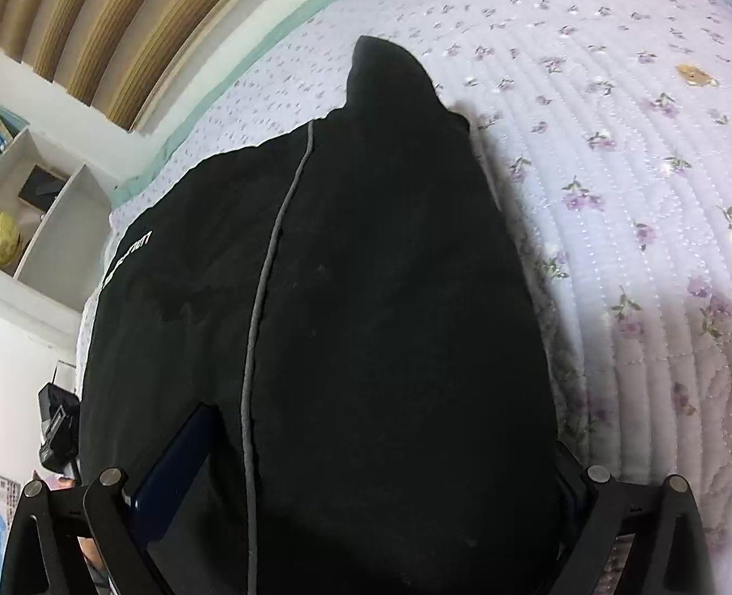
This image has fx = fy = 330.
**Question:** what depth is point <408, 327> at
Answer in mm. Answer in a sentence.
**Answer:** The camera's distance to point <408, 327> comes out to 89 millimeters.

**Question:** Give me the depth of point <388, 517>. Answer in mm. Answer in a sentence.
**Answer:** The estimated depth of point <388, 517> from the camera is 67 millimeters.

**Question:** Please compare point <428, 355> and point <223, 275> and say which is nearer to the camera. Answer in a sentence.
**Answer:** Comparing point <428, 355> with point <223, 275>, the nearer to the camera is point <428, 355>.

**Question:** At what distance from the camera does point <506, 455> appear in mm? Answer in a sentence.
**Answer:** Measured from the camera, point <506, 455> is 66 millimeters away.

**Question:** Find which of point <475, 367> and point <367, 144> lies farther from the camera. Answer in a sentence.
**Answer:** Of point <475, 367> and point <367, 144>, the more remote from the camera is point <367, 144>.

